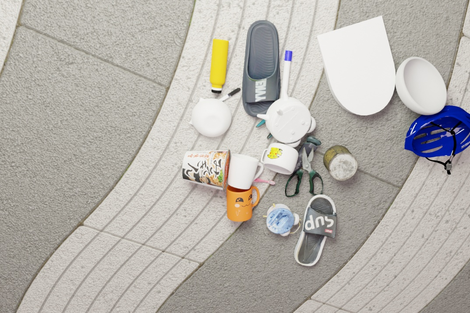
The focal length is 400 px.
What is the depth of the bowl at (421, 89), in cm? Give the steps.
Edge pixels: (420, 57), (420, 114)
Actual span across the line of sight: about 16.6 cm
Apparent span = 114 - 57 = 57 px
Depth = focal length * actual span / apparent span = 400 * 16.6 / 57 = 116.5 cm
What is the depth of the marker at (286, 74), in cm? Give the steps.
Edge pixels: (288, 50), (283, 98)
Actual span across the line of sight: about 13.9 cm
Apparent span = sqrt((288 - 283)^2 + (98 - 50)^2) = 48 px
Depth = focal length * actual span / apparent span = 400 * 13.9 / 48 = 115.8 cm
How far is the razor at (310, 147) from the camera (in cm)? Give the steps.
Edge pixels: (319, 140), (293, 172)
Actual span across the line of sight: about 12.5 cm
Apparent span = sqrt((319 - 293)^2 + (172 - 140)^2) = 41 px
Depth = focal length * actual span / apparent span = 400 * 12.5 / 41 = 122.0 cm
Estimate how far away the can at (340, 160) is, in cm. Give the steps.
Edge pixels: (328, 148), (352, 176)
Actual span across the line of sight: about 11.2 cm
Apparent span = sqrt((352 - 328)^2 + (176 - 148)^2) = 37 px
Depth = focal length * actual span / apparent span = 400 * 11.2 / 37 = 121.1 cm
